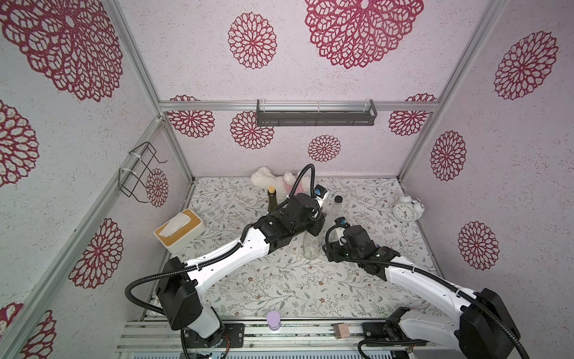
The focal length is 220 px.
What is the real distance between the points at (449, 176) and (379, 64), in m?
0.537
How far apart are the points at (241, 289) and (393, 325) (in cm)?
53.1
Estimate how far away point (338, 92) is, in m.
0.926
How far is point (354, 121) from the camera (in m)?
0.891
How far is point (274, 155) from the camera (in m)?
1.172
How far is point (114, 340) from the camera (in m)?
0.730
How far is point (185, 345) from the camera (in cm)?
71.6
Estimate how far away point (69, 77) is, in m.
0.573
